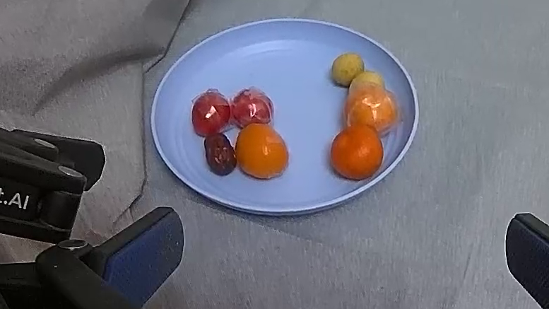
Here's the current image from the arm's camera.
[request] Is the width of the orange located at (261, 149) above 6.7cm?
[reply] no
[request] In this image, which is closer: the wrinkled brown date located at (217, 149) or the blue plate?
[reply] wrinkled brown date
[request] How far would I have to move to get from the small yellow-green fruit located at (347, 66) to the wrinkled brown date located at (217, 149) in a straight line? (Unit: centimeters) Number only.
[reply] 12.7
